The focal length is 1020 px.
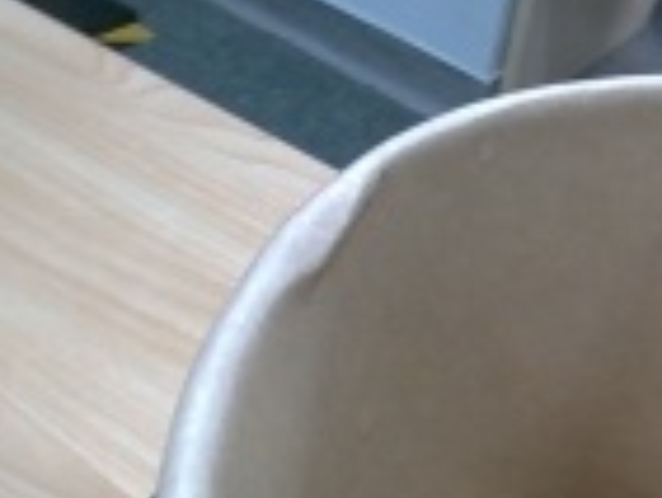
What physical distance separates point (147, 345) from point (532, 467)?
25.7 centimetres

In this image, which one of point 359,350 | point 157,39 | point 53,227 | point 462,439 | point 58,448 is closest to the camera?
point 359,350

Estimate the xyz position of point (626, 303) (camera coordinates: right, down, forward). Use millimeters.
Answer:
(33, 6, 112)

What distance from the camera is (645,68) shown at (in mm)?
1836

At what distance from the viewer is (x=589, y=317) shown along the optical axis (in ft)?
0.37

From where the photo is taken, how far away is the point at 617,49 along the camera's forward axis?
1.88 m

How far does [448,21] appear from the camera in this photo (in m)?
1.60

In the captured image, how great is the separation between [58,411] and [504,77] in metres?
1.33

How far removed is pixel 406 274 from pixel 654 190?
0.03m

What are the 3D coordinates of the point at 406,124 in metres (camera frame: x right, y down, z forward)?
(0.121, -0.191, 1.613)

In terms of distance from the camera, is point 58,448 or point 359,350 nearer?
point 359,350

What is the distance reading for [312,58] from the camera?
68.38 inches

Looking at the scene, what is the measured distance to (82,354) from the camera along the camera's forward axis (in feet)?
1.19

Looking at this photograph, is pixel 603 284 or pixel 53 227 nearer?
pixel 603 284

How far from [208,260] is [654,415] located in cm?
29.4

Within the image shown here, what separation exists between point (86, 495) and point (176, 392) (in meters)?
0.05

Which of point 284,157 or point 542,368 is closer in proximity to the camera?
point 542,368

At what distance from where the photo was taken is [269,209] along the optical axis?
43.5 cm

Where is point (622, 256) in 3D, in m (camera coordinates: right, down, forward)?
(0.031, 0.001, 0.107)

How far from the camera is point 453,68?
1.62 meters

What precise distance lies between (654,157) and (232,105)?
152.8 cm

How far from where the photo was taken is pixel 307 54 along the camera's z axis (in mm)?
1745

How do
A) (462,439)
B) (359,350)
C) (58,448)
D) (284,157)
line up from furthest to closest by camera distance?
(284,157) → (58,448) → (462,439) → (359,350)
